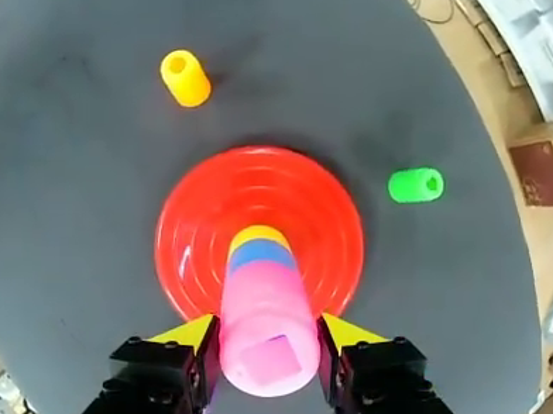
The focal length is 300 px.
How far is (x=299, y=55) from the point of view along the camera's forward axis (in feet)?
0.79

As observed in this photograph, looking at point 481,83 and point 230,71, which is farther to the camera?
point 481,83

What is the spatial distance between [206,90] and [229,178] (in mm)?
79

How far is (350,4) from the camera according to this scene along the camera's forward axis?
0.24 m

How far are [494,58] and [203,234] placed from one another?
155.4 centimetres

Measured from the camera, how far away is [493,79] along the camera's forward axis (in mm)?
1025

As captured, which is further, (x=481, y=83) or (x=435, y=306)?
(x=481, y=83)

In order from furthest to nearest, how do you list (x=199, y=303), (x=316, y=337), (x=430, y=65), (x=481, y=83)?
1. (x=481, y=83)
2. (x=430, y=65)
3. (x=199, y=303)
4. (x=316, y=337)

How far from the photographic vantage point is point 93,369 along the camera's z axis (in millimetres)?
243

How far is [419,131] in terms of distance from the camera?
24.6 centimetres

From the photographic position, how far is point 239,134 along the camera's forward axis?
24.0 cm

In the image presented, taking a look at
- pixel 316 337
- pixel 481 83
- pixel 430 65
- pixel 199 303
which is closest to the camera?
pixel 316 337

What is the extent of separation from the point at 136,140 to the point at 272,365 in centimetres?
21.9

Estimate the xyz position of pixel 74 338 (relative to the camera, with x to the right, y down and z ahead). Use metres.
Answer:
(-0.216, 0.139, 0.241)

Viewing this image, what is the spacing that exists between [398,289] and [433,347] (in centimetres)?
8.9

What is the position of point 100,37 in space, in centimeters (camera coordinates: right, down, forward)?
(-17.9, -17.4, 22.9)

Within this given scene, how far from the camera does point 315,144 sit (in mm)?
243

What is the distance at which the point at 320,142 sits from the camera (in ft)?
0.80

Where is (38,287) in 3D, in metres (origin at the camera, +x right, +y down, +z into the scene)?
(-0.256, 0.086, 0.237)

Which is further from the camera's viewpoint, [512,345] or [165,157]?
[512,345]

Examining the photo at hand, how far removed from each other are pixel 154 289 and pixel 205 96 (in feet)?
0.57

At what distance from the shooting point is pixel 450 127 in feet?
0.81

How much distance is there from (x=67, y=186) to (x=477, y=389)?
52.4 cm
